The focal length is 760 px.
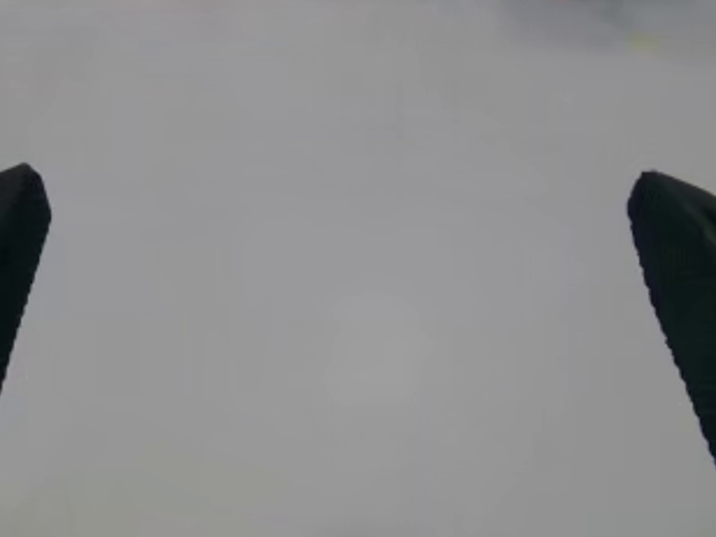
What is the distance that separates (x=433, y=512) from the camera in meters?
0.247

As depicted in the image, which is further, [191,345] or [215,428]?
[191,345]

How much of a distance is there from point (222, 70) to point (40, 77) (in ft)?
0.310

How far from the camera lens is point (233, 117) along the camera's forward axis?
14.52 inches

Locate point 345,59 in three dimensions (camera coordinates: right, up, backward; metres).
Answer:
(-0.008, 0.116, -0.415)

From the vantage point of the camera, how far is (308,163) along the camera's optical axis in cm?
35.2

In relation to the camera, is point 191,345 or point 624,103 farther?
point 624,103

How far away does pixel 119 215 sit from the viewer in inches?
12.38

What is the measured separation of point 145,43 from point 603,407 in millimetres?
297

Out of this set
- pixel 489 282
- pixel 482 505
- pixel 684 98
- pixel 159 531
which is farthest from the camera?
pixel 684 98

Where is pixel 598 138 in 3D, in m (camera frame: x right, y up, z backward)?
(0.120, 0.066, -0.392)

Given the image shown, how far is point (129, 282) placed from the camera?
29.1 cm

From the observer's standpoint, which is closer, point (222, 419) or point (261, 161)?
point (222, 419)

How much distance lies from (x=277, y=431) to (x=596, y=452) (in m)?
0.109

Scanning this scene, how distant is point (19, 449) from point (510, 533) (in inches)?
6.26

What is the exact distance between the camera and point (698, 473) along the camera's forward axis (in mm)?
270

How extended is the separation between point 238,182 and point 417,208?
81 mm

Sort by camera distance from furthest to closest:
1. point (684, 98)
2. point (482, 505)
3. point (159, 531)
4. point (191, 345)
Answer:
1. point (684, 98)
2. point (191, 345)
3. point (482, 505)
4. point (159, 531)

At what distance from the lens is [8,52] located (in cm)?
38.3

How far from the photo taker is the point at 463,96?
15.92 inches

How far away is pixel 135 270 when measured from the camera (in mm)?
295

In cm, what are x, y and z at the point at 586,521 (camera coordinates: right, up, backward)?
(7.2, -8.0, -25.2)

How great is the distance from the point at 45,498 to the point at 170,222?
0.126 meters
